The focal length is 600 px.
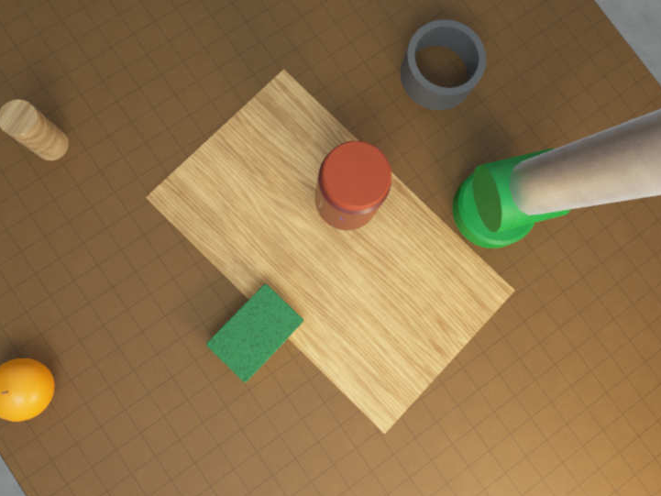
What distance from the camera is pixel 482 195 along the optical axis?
632 millimetres

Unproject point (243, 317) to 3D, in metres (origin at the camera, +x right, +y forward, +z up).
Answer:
(-0.096, 0.666, -0.077)

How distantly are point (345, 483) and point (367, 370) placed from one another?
126mm

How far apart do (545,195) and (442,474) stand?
0.345 m

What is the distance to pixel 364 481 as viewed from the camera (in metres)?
0.675

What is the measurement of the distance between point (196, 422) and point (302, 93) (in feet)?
1.319

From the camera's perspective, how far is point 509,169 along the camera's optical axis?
599 millimetres

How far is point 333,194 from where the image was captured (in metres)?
0.595

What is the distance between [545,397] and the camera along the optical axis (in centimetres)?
70.1

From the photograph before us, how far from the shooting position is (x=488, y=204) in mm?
623

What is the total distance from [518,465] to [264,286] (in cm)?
35.4

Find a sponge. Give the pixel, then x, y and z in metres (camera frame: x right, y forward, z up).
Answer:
(255, 333), at (-0.083, 0.665, -0.094)

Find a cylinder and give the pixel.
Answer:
(32, 129)

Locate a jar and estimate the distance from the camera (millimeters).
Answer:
(352, 184), 597 millimeters

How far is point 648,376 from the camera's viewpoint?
0.712 metres

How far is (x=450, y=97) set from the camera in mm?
704

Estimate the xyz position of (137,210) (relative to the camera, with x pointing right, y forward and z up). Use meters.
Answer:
(-0.224, 0.701, 0.044)
